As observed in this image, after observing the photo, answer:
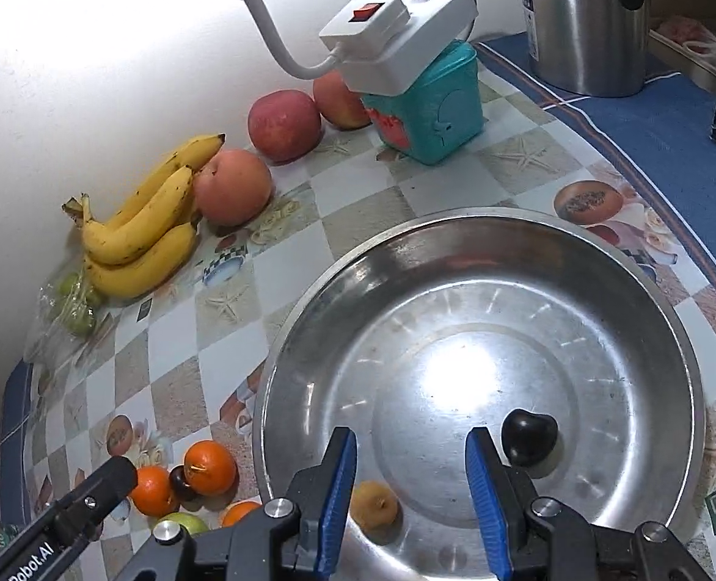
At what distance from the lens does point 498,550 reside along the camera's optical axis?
62mm

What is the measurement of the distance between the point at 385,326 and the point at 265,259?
131mm

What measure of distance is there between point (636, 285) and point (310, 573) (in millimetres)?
192

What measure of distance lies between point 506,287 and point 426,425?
9.6cm

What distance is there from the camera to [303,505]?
0.256 ft

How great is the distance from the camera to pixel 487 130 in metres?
0.294

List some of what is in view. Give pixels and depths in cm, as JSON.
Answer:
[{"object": "small brown fruit", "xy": [376, 505], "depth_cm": 16.6}, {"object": "steel bowl", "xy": [653, 313], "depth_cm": 14.7}, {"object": "plum", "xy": [528, 437], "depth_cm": 15.2}]

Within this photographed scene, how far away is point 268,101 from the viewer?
0.343m

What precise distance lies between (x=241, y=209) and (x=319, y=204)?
73 mm

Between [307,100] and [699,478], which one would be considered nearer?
[699,478]

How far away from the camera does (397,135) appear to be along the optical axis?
0.938 feet

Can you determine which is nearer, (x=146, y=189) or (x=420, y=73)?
(x=420, y=73)

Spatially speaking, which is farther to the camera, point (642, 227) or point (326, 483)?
point (642, 227)

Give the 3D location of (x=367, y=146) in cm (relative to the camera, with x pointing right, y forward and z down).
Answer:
(0.6, 33.9, -13.8)

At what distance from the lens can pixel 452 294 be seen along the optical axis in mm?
227

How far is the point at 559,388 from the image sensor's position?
176 mm

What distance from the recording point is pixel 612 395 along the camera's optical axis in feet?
0.526

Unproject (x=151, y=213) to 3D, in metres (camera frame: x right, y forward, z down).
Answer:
(-0.206, 0.328, -0.081)
